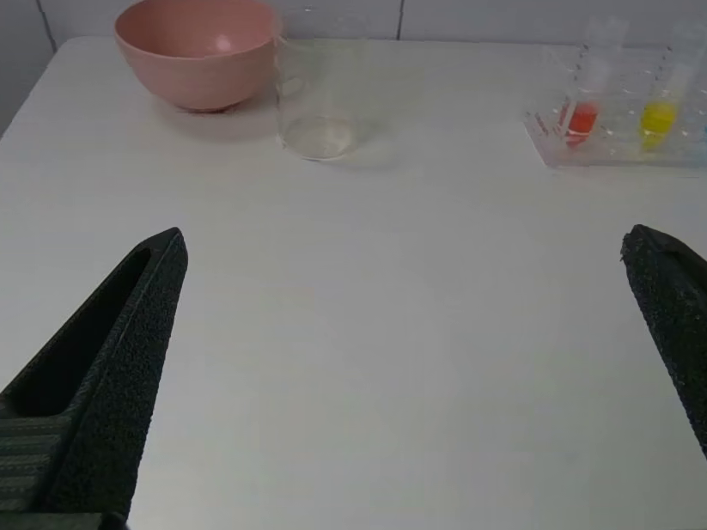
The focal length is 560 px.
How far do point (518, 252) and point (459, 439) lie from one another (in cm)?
16.4

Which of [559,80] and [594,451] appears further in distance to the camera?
[559,80]

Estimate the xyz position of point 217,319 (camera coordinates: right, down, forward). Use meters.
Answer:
(-0.090, 0.036, 0.370)

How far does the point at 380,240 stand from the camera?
1.393 ft

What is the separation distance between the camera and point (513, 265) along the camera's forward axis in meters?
0.413

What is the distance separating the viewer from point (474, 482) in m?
0.302

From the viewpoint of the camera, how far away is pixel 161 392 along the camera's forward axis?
332 millimetres

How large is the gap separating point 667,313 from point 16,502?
107 millimetres

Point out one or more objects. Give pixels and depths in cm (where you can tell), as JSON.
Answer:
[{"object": "beaker", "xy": [322, 99]}, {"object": "rack", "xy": [672, 144], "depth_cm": 51.8}, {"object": "pink bowl", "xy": [198, 46]}]

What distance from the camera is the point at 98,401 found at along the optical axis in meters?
0.079

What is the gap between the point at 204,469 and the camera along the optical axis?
0.988 feet

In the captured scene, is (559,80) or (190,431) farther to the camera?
(559,80)

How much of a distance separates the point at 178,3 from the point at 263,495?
47.2 centimetres

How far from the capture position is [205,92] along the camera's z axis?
49.0 cm

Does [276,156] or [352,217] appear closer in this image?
[352,217]

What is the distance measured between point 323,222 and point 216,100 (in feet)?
0.551

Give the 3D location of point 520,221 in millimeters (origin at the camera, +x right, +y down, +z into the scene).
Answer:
(135, -36, 445)

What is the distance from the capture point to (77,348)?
86 millimetres
